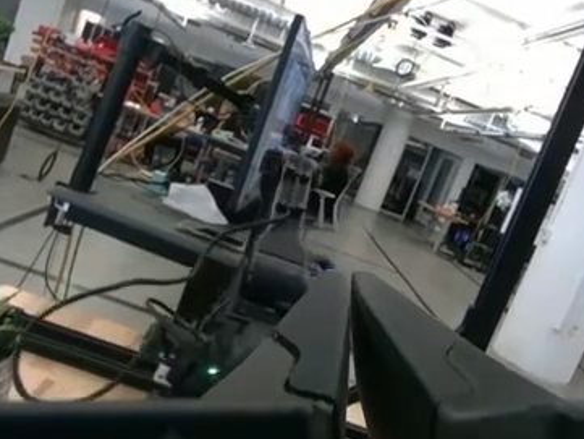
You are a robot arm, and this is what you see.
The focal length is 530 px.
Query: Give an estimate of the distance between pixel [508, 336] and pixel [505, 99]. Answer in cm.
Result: around 230.9 cm
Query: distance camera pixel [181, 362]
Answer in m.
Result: around 0.540 m
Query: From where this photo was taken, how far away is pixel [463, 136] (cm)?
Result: around 534.5 cm
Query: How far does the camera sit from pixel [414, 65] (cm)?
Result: around 517.9 cm
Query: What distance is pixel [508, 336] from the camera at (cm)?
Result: around 424.3 cm
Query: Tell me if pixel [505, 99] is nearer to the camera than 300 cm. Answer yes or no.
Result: no
